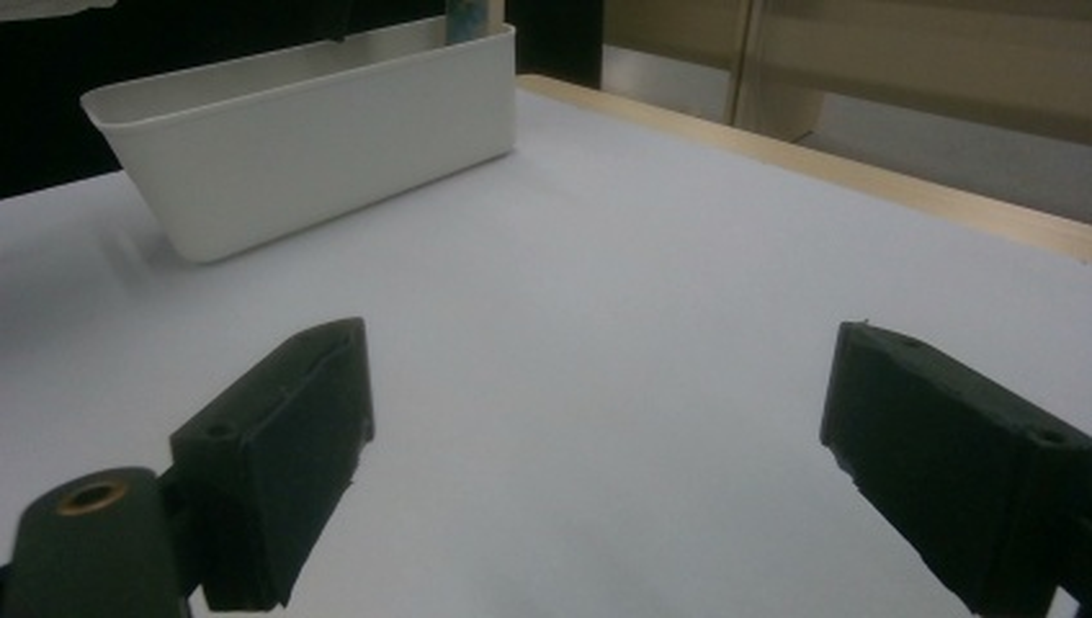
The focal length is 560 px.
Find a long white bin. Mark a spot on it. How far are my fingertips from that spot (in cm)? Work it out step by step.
Where the fingertips would meet: at (589, 341), depth ≈ 11.2 cm
Long white bin: at (323, 130), depth ≈ 35.7 cm
Ahead = object depth - fingertip depth = 35.7 - 11.2 = 24.5 cm
Right of the fingertips ≈ -15.1 cm
Down from the fingertips ≈ -12.1 cm
Distance = sqrt(ahead^2 + right^2 + down^2) = sqrt(24.5^2 + (-15.1)^2 + (-12.1)^2) = 31.2 cm
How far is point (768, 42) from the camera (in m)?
1.611
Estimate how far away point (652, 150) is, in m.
0.464
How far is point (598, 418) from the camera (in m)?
0.244
